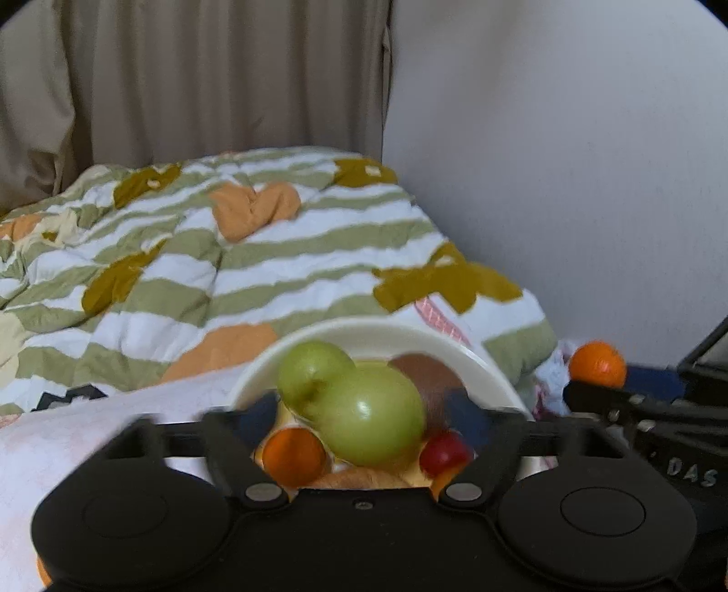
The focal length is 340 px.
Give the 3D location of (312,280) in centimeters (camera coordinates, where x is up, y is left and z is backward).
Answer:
(6.2, 8.6, -56.4)

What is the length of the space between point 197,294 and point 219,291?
0.173ft

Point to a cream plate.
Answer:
[478, 355]

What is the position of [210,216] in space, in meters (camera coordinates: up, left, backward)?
(0.207, 0.312, -0.622)

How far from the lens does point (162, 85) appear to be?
31.30 inches

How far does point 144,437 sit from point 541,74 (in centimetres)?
80.3

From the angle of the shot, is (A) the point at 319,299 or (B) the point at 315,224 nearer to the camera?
(A) the point at 319,299

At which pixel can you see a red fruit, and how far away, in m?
[443,451], 0.190 m

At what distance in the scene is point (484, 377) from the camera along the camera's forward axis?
0.23 m

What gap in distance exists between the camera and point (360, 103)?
1.10m

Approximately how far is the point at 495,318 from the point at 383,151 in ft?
3.13

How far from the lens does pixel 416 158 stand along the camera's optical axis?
99.4 cm

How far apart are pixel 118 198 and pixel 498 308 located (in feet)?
3.18

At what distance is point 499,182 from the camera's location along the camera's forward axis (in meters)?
0.72

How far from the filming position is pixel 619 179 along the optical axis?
1.449 feet

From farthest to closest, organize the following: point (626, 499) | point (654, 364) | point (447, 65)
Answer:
point (447, 65), point (654, 364), point (626, 499)

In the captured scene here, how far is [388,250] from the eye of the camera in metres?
0.67

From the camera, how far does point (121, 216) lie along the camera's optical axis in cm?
67.7

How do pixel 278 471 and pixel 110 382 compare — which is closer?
pixel 278 471
